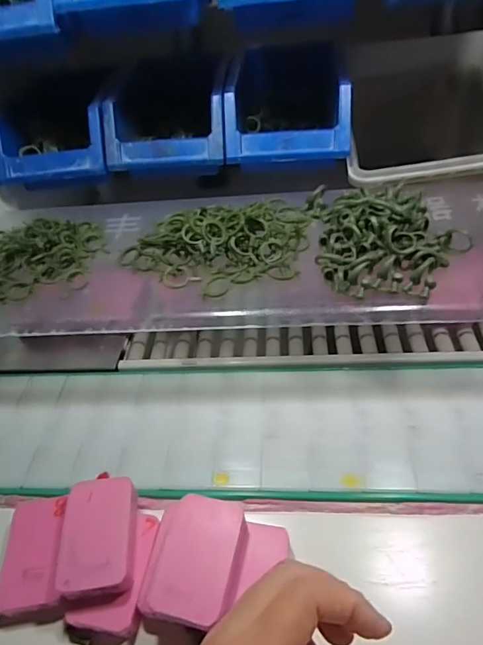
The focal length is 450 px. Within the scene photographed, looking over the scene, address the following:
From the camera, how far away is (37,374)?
0.451 meters

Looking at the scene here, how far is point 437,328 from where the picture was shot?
446 millimetres

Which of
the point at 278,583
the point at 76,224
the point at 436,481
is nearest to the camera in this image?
the point at 278,583

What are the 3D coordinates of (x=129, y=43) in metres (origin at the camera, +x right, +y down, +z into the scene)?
(-0.125, -0.311, 0.507)

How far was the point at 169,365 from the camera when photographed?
44.4cm

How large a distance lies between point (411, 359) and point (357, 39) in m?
0.379

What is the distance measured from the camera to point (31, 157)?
1.593ft

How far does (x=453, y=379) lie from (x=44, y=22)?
45.5 centimetres

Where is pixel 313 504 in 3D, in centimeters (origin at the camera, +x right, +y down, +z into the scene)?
(5.3, 13.4, 33.5)

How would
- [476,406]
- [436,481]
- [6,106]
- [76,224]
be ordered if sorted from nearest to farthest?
1. [436,481]
2. [476,406]
3. [76,224]
4. [6,106]

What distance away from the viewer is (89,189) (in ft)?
2.181

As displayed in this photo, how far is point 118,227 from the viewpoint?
440 millimetres

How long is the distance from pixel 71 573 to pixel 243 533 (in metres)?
0.112

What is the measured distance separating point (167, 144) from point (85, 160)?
0.291ft

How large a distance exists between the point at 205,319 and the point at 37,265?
162 millimetres

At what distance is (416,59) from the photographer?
0.535 m

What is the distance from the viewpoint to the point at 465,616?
0.908ft

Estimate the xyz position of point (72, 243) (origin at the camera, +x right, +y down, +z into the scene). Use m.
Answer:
(-0.152, -0.071, 0.410)

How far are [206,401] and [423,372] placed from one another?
0.193m

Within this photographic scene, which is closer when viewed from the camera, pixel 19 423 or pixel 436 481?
pixel 436 481

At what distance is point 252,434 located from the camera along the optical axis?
0.376m

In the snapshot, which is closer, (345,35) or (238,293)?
(238,293)

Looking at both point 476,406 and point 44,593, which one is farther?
point 476,406
